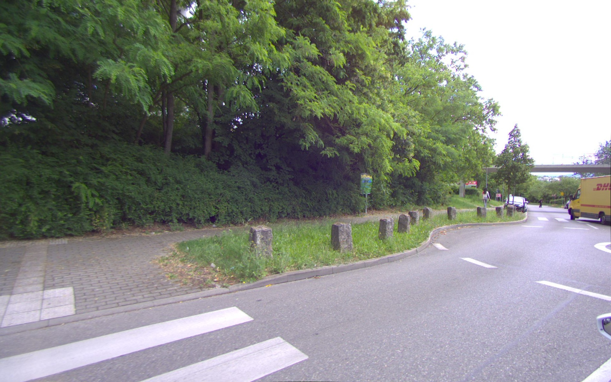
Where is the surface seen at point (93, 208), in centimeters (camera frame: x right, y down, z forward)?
(-488, 32, 713)

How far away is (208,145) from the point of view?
37.4 feet

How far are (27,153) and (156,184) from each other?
264cm

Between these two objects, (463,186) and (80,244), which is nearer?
(80,244)

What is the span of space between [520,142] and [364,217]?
20066 mm

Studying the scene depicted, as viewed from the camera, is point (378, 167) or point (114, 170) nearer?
point (114, 170)

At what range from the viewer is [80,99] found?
29.0ft

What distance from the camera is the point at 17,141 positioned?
6.55 m

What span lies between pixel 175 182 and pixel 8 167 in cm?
334

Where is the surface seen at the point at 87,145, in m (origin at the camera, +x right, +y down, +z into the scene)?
(-5.41, -1.12, 7.69)

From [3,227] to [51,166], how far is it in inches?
54.6

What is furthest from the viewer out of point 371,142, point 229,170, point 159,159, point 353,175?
point 353,175

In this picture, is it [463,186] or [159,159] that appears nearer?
[159,159]

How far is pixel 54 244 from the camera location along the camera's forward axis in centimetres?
596

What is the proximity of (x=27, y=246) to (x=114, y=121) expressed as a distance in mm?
5100

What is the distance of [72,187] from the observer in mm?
6662

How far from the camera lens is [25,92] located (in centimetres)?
460

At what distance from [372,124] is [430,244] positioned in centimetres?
401

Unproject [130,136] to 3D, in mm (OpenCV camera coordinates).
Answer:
(-5579, -1722, 9845)

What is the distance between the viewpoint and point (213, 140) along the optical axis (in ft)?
39.2

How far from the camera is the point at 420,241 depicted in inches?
341

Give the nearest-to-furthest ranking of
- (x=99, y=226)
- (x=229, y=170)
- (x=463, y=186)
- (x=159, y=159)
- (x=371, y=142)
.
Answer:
(x=99, y=226) < (x=159, y=159) < (x=371, y=142) < (x=229, y=170) < (x=463, y=186)

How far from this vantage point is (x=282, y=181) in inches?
457
